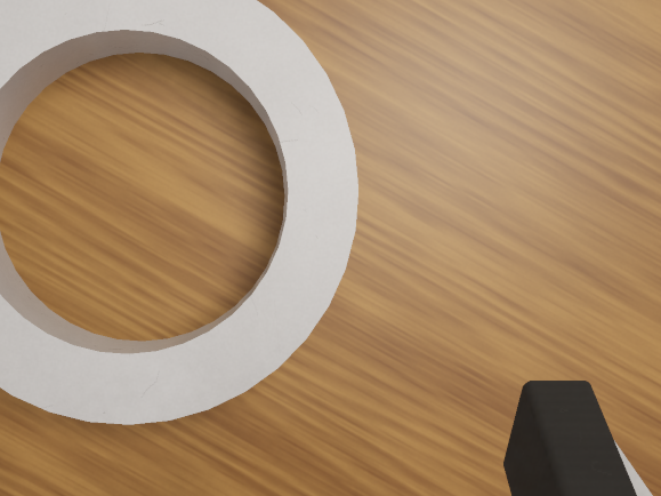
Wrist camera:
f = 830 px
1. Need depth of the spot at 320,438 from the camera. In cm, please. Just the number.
22.0
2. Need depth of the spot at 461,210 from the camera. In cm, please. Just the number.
22.3
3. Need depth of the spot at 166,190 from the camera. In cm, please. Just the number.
21.6
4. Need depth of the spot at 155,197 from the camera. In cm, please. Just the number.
21.6
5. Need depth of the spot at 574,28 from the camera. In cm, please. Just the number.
22.5
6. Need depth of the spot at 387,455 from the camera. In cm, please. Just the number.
22.2
